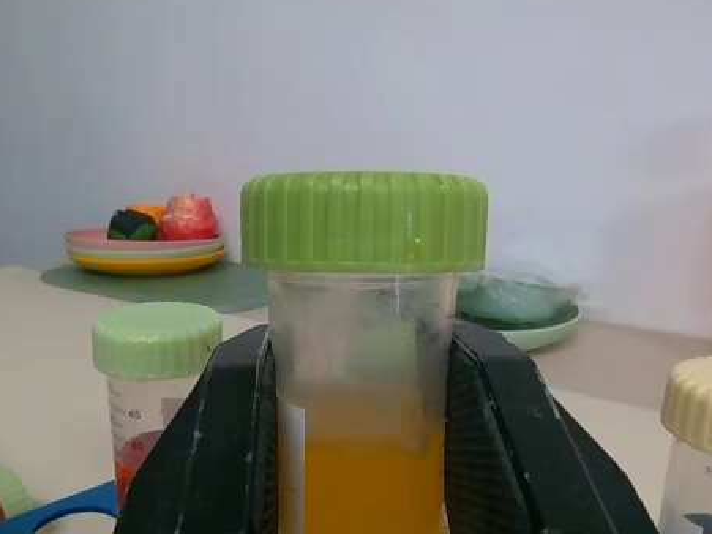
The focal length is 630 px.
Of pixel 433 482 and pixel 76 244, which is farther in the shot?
pixel 76 244

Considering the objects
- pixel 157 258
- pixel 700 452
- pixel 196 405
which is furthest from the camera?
pixel 157 258

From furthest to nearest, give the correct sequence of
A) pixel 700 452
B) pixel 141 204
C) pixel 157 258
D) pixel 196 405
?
pixel 141 204
pixel 157 258
pixel 700 452
pixel 196 405

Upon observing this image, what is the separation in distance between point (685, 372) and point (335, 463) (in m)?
0.094

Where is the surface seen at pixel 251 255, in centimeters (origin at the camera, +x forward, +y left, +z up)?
(8.2, 1.4, 0.2)

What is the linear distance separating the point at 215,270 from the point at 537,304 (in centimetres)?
41.0

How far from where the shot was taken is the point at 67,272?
0.751m

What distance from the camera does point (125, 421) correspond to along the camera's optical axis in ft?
0.514

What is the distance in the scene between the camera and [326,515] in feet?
0.274

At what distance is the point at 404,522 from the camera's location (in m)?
0.085

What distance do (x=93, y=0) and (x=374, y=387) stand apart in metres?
0.928

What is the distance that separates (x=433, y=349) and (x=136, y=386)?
0.095 meters

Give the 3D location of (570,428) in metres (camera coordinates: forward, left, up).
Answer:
(0.070, -0.023, -0.018)

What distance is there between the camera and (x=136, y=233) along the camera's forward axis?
2.392 feet

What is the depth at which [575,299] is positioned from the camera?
615 millimetres

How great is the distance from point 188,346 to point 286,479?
0.074 metres

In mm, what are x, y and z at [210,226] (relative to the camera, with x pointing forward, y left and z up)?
(789, 186, 51)

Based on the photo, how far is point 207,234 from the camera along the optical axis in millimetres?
781

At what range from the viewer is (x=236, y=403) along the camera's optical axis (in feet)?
0.238

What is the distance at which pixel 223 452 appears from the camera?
6.3 cm

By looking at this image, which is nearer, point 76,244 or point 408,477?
point 408,477
